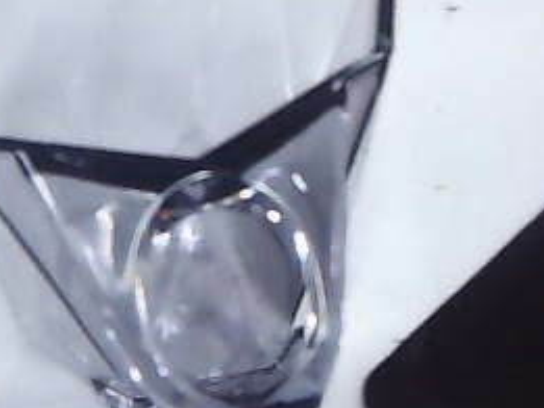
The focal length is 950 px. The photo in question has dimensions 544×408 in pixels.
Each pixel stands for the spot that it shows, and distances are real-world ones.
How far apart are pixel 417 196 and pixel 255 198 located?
0.395 feet

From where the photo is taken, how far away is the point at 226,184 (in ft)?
0.39

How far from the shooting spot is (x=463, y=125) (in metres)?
0.25

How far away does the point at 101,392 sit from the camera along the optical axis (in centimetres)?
20.5

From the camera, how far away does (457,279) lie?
0.22 m

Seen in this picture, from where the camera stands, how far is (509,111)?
0.25 m

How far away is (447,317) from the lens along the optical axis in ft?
0.71

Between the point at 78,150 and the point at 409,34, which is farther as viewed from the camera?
the point at 409,34

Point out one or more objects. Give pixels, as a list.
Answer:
- transparent plastic cup (146, 92)

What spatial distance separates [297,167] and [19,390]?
0.11 meters

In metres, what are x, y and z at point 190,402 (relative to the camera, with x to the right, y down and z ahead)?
(-0.010, 0.025, 0.121)

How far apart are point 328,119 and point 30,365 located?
113mm

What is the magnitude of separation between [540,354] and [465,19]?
10.0cm

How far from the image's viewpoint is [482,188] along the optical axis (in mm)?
236

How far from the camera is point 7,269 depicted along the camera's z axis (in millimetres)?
220

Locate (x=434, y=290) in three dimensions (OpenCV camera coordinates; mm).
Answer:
(37, 19, 221)

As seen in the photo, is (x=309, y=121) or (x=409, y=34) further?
(x=409, y=34)

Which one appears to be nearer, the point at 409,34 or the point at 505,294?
the point at 505,294
